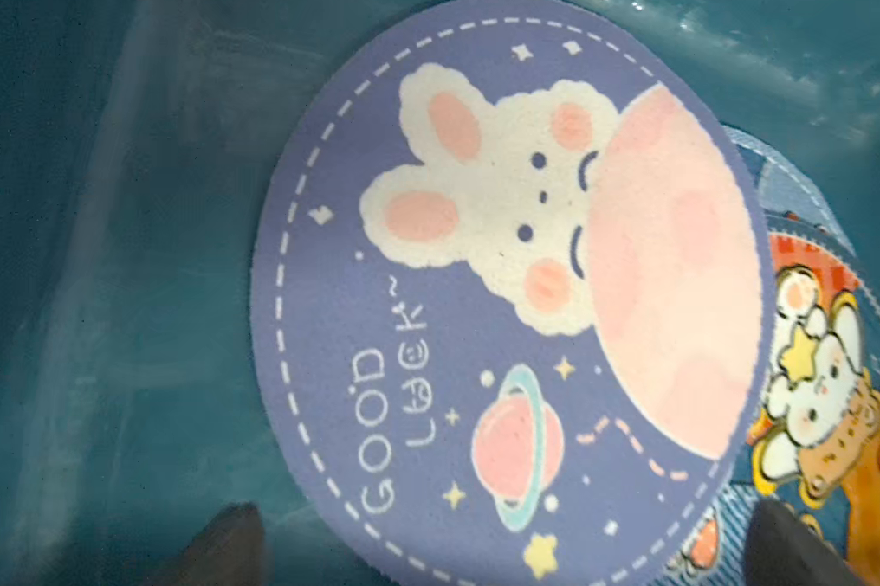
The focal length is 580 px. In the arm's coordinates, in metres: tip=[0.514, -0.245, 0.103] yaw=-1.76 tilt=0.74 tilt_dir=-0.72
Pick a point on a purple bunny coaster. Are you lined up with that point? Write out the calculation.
Purple bunny coaster: at (506, 306)
Where the gripper would land if lowered straight down: (380, 446)
Offset right in the picture ≈ 0.035 m
Offset up in the picture ≈ 0.034 m
Picture right, in the arm's axes = (cos(yaw), sin(yaw)) = (cos(-1.76), sin(-1.76)) = (-0.188, -0.982)
Picture up, in the arm's axes = (-sin(yaw), cos(yaw)) = (0.982, -0.188)
Move = offset right * picture right + offset up * picture up = 0.035 * (-0.188, -0.982) + 0.034 * (0.982, -0.188) = (0.027, -0.041) m
New position = tip + move = (0.514, -0.245) + (0.027, -0.041) = (0.541, -0.286) m
Distance to move = sqrt(0.027^2 + (-0.041)^2) = 0.049 m
Lined up (within 0.02 m)? 0.049 >= 0.02, so no
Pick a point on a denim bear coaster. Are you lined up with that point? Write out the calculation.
Denim bear coaster: at (828, 415)
Where the gripper would land if lowered straight down: (380, 446)
Offset right in the picture ≈ 0.173 m
Offset up in the picture ≈ -0.005 m (measured parallel to the ground, though from here the point appears above the landing spot)
Picture right, in the arm's axes = (cos(yaw), sin(yaw)) = (cos(-1.76), sin(-1.76)) = (-0.188, -0.982)
Picture up, in the arm's axes = (-sin(yaw), cos(yaw)) = (0.982, -0.188)
Move = offset right * picture right + offset up * picture up = 0.173 * (-0.188, -0.982) + (-0.005) * (0.982, -0.188) = (-0.037, -0.169) m
New position = tip + move = (0.514, -0.245) + (-0.037, -0.169) = (0.477, -0.414) m
Distance to move = sqrt((-0.037)^2 + (-0.169)^2) = 0.173 m
Lined up (within 0.02 m)? 0.173 >= 0.02, so no
